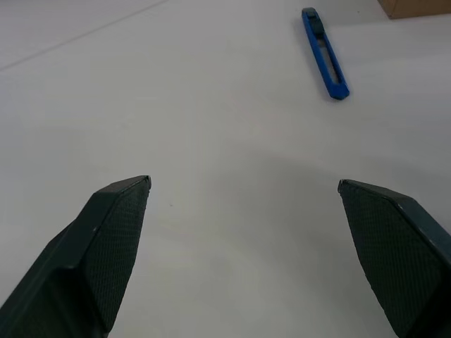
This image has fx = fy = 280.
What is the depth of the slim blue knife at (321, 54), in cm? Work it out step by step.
True size: about 1.6 cm
Edges: (315, 57), (332, 50)
Apparent size = sqrt((332 - 315)^2 + (57 - 50)^2) = 18 px
Distance = focal length * true size / apparent size = 280 * 1.6 / 18 = 24.9 cm
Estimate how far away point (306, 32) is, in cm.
27.0
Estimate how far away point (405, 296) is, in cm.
6.6
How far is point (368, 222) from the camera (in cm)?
8.2
